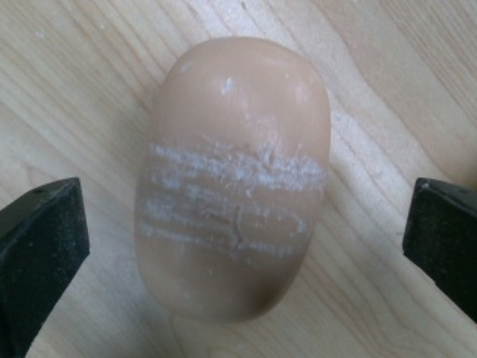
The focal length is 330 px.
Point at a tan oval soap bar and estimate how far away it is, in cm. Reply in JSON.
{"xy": [233, 179], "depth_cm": 7.7}
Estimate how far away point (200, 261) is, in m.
0.08
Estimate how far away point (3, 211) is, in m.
0.07
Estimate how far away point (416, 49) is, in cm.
11.1
